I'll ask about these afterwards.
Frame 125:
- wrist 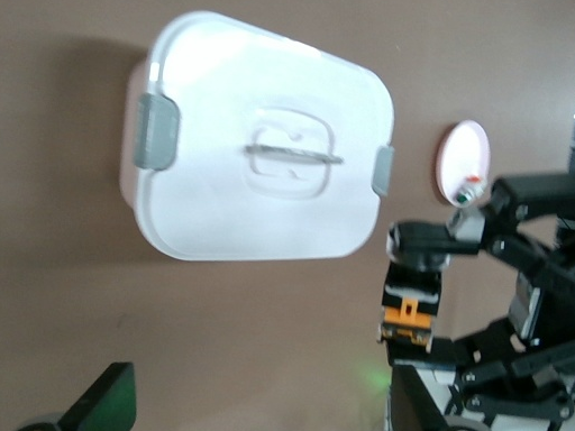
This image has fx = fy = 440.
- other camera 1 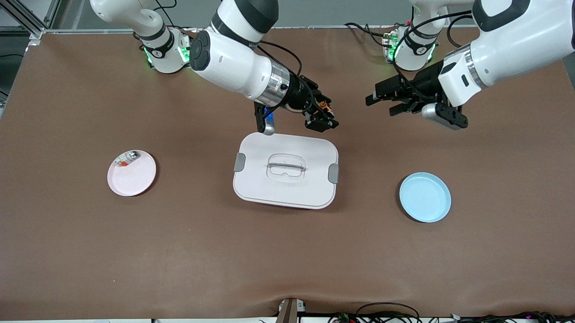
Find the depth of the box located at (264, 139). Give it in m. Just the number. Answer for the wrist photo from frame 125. 0.46
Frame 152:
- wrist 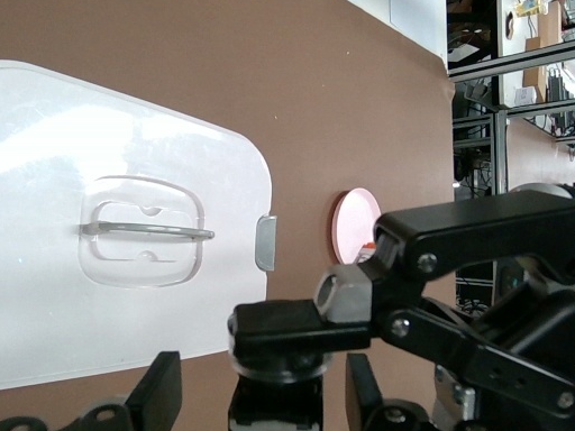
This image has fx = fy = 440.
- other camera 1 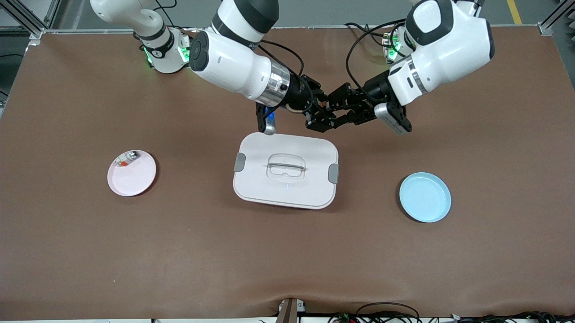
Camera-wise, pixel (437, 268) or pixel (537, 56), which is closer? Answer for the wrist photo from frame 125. pixel (437, 268)
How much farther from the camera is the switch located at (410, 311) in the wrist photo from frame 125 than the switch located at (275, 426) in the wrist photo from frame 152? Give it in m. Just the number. 0.10
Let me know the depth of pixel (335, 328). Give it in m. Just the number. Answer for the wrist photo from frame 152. 0.12
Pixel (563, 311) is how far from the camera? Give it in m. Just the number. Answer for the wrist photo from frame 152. 0.13
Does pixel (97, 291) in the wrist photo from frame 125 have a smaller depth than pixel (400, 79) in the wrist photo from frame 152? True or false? True
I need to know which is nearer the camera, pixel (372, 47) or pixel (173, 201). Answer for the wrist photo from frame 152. pixel (173, 201)
